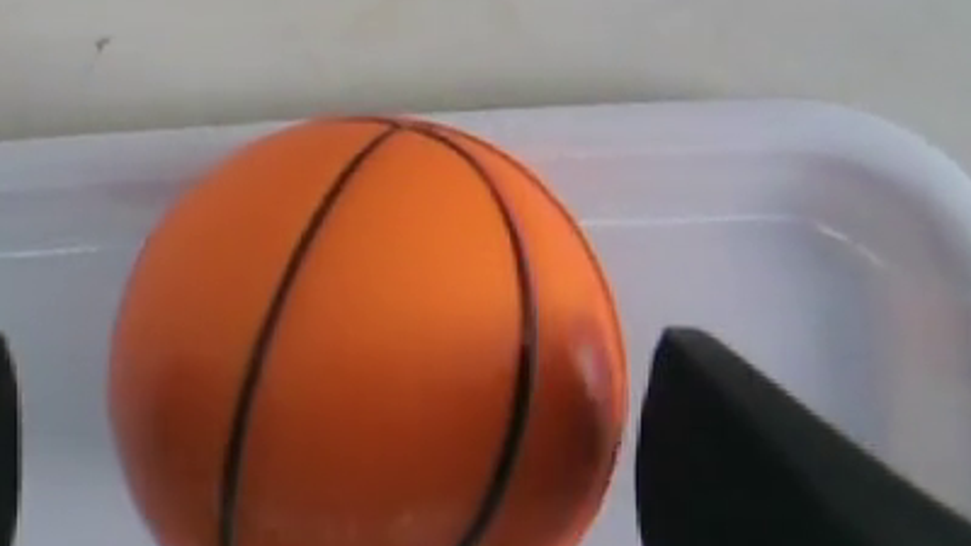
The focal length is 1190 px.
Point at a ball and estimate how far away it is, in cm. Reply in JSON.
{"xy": [370, 382], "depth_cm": 11.2}
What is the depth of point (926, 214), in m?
0.157
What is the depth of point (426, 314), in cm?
11.3
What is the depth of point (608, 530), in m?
0.167
